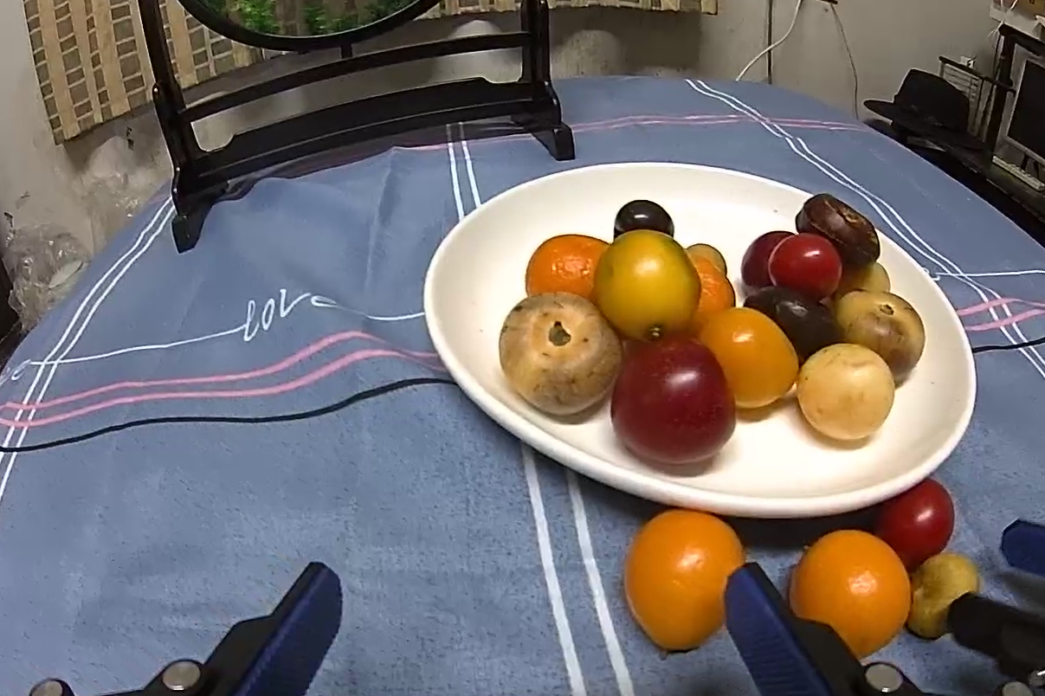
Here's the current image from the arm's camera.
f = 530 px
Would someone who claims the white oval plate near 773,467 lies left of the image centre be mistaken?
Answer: Yes
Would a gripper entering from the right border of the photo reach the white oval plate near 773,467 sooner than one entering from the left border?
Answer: Yes
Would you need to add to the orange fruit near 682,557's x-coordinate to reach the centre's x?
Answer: No
